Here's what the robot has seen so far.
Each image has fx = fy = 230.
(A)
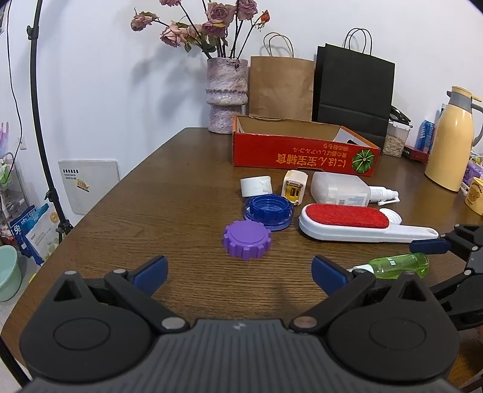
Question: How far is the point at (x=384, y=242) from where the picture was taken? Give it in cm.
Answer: 25.0 centimeters.

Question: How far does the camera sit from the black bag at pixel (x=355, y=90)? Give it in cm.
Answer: 56.4 centimeters.

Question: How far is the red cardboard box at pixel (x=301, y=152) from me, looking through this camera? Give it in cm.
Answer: 43.0 centimeters.

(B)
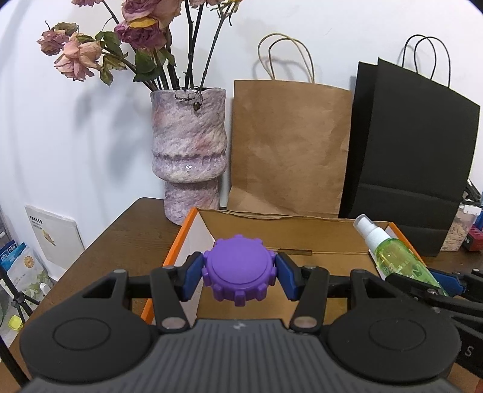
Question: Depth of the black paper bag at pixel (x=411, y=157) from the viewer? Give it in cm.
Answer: 28.0 centimeters.

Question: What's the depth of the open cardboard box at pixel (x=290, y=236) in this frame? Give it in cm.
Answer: 34.3 centimeters.

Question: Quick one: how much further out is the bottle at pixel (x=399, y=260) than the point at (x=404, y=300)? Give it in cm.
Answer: 8.4 centimeters.

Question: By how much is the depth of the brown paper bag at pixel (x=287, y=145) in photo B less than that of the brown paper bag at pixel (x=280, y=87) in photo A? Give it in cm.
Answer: 27.5 centimeters.

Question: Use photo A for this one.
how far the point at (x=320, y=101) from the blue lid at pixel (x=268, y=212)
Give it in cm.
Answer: 49.9 centimeters.

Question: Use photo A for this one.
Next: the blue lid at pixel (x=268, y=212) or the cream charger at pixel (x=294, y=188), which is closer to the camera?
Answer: The blue lid.

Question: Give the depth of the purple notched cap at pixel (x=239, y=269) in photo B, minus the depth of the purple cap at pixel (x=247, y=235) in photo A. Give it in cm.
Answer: -10.4 centimeters.

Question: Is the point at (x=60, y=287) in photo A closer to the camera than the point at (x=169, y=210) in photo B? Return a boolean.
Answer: True

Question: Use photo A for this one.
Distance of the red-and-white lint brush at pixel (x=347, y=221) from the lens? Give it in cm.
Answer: 24.9 centimeters.

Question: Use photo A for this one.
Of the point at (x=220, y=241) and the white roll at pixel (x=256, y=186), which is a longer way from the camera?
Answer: The white roll at pixel (x=256, y=186).

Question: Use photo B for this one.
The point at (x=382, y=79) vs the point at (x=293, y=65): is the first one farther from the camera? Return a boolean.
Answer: False

